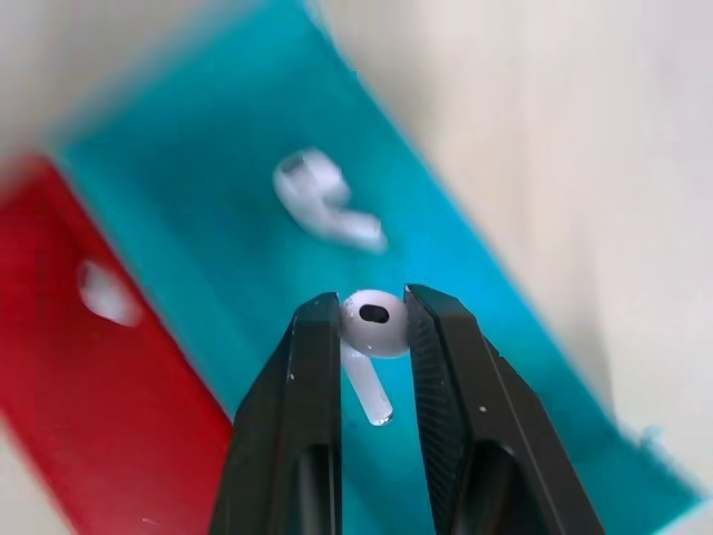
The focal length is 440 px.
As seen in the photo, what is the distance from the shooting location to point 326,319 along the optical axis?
80 mm

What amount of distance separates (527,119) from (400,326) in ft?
0.32

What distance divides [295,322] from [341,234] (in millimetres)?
64

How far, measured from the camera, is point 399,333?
9.5 cm

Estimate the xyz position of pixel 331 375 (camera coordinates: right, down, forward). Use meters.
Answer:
(-0.002, 0.016, 0.066)

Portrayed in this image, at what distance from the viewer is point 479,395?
0.06m

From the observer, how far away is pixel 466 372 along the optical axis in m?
0.07

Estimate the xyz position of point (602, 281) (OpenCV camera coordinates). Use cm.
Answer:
(8.4, 0.5, 14.4)

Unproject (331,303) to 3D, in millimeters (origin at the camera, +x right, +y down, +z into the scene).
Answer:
(-3, 8, 90)

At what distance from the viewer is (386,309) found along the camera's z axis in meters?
0.10

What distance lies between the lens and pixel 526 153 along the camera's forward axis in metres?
0.15

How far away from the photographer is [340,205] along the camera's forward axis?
0.14 meters

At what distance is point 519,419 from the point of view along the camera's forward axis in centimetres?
6.1

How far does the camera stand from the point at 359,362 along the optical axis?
0.10 meters

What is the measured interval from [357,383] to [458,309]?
0.120 ft
